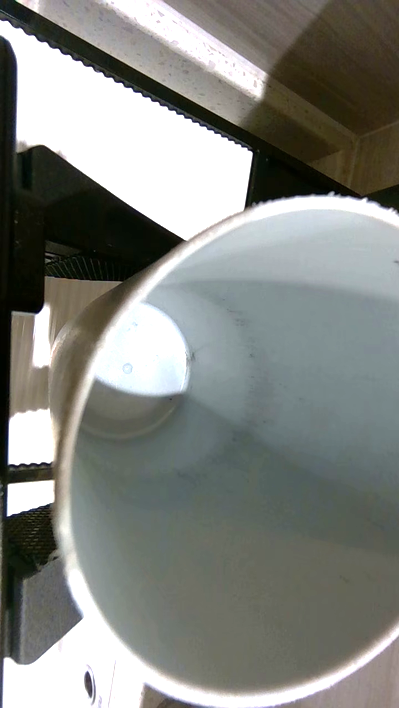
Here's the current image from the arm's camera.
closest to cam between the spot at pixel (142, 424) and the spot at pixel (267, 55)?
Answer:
The spot at pixel (142, 424) is closest.
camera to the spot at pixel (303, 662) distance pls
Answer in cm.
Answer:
It's 5.7 centimeters away.
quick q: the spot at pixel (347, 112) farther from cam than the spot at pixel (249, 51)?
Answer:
yes
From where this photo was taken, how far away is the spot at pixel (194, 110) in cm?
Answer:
I'd estimate 19.4 centimeters.
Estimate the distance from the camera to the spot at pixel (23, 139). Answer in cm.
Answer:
I'd say 15.5 centimeters.
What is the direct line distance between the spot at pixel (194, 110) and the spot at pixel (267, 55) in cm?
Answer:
Close to 8.1 centimeters.
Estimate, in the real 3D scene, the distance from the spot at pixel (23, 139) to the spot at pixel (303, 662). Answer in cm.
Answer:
Straight line: 19.6 centimeters.
